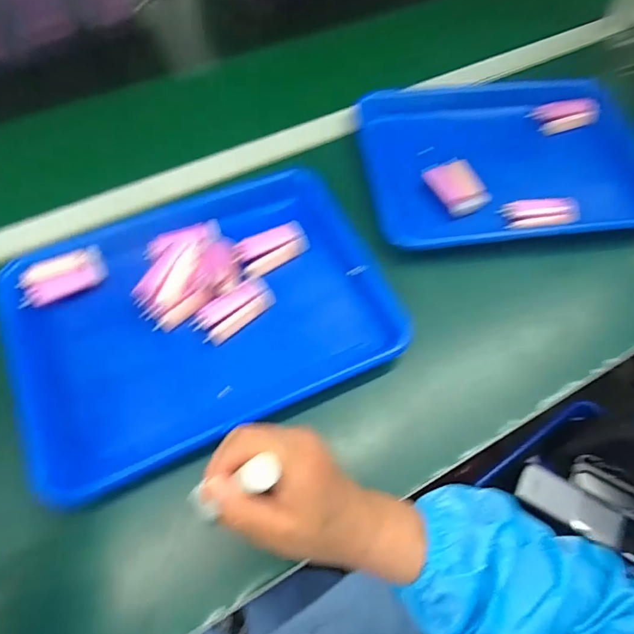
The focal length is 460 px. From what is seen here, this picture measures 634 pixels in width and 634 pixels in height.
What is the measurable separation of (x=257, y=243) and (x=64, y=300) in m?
0.192

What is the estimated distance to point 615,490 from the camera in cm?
63.4

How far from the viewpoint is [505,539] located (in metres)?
0.324

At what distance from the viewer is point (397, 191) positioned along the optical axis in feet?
1.674

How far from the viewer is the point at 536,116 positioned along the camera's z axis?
0.606 meters

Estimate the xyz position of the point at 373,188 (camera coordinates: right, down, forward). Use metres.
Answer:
(0.063, -0.143, 0.512)

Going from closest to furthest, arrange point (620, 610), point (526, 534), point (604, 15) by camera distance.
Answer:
point (620, 610) → point (526, 534) → point (604, 15)

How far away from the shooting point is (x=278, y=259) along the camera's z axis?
47.7cm

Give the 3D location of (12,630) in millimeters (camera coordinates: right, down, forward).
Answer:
(-263, 271, 407)

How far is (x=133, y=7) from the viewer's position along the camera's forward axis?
70.9 centimetres

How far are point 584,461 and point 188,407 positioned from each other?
531 mm

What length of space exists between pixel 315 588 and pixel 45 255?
16.86 inches

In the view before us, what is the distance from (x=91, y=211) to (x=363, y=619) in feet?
1.668

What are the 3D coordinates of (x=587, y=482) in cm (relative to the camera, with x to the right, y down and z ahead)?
(37.7, 23.0, 63.4)

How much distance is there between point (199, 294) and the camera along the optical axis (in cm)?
44.1

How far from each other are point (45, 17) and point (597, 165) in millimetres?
778

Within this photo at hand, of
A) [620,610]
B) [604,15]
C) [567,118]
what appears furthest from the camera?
[604,15]

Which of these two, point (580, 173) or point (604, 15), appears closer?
point (580, 173)

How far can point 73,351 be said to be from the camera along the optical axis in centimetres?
41.9

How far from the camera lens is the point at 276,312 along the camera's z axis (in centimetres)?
44.8

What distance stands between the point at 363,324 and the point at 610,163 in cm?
37.5

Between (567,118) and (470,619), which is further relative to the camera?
(567,118)
